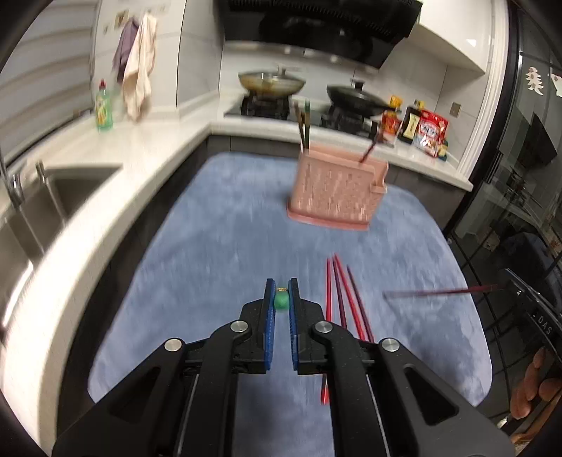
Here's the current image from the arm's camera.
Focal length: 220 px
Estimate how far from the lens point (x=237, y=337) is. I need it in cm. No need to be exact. Approximately 7 cm.
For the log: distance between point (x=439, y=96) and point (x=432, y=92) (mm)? Best guess: 70 mm.
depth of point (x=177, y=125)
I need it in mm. Roughly 634 mm from the viewpoint.
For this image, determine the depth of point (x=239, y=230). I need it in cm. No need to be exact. That's 39 cm.
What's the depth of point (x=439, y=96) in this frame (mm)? Maybe 978 mm.
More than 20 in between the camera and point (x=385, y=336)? no
